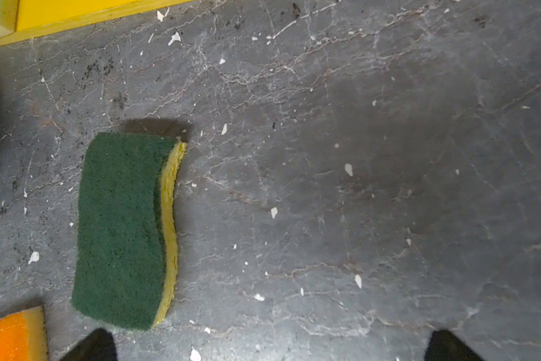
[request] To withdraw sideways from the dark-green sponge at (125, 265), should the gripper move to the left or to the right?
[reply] right
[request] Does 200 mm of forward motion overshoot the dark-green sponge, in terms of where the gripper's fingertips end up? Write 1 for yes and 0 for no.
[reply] 1
